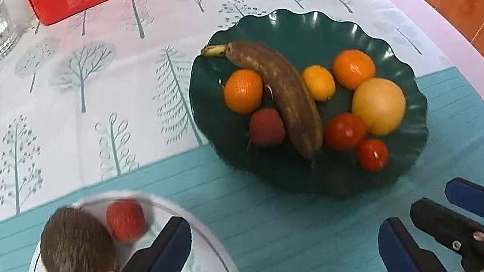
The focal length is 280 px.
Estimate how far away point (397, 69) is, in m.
0.299
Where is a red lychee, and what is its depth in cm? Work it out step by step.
Position in the image: (266, 127)
Edges: (262, 107), (269, 147)
Size in pixels = sqrt((269 - 262)**2 + (147 - 107)**2) = 41 px
True size ~ 3.4 cm
Depth = focal length * true size / size in pixels = 280 * 3.4 / 41 = 23.2 cm
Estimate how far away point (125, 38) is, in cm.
30.7
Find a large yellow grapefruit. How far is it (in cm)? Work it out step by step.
Position in the image: (378, 106)
Edges: (362, 82), (397, 128)
Size in pixels = sqrt((397 - 362)**2 + (128 - 82)**2) = 58 px
True size ~ 5.3 cm
Depth = focal length * true size / size in pixels = 280 * 5.3 / 58 = 25.6 cm
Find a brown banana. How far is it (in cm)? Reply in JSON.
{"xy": [279, 92], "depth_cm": 24.2}
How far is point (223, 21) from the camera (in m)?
0.339
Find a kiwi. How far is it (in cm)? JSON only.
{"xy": [75, 247], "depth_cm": 13.7}
